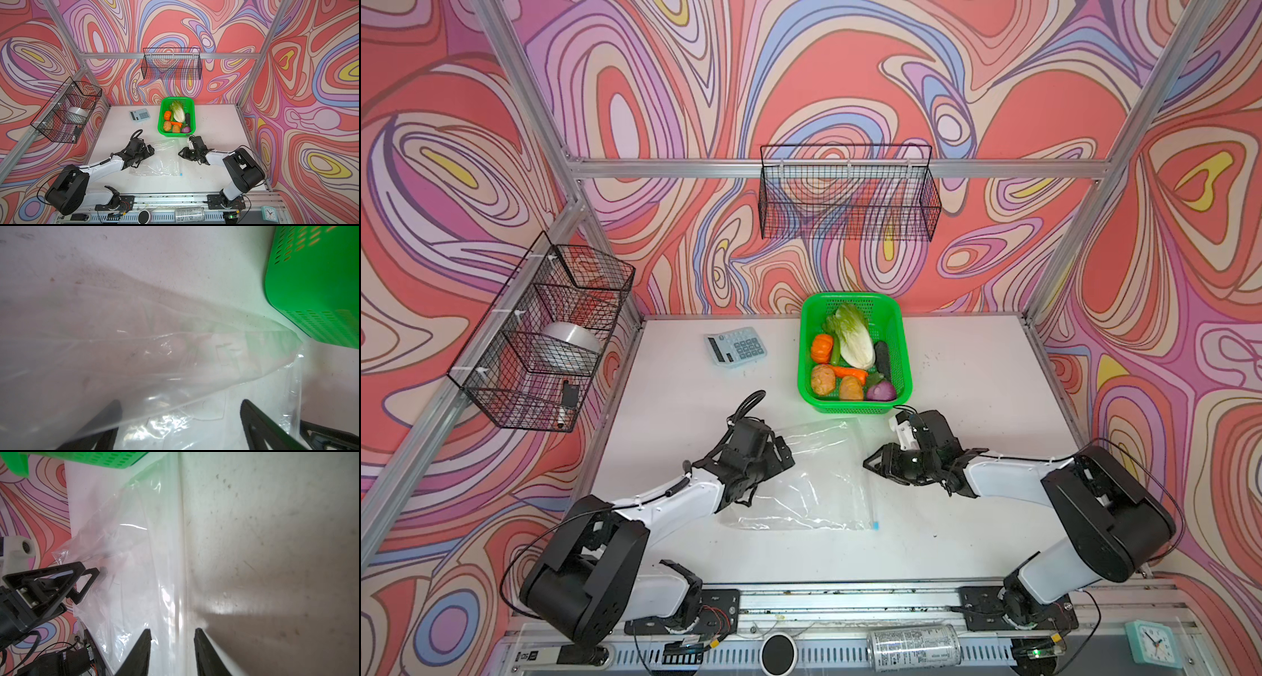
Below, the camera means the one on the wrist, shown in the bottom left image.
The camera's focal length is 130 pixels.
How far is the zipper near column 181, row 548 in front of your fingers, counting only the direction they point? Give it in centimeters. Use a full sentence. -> The along-axis distance from the fingertips to the zipper near column 181, row 548 works out to 3.9 cm.
